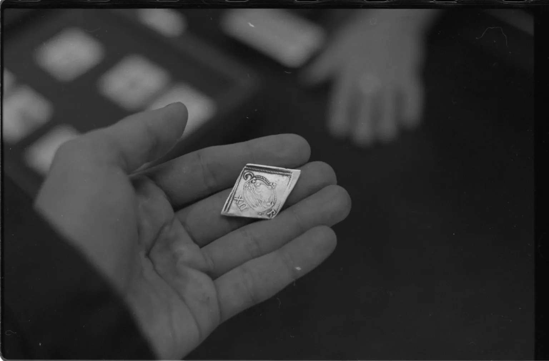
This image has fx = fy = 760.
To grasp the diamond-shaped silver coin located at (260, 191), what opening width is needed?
about 2.5 cm

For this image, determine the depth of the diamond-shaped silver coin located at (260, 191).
about 31.5 cm

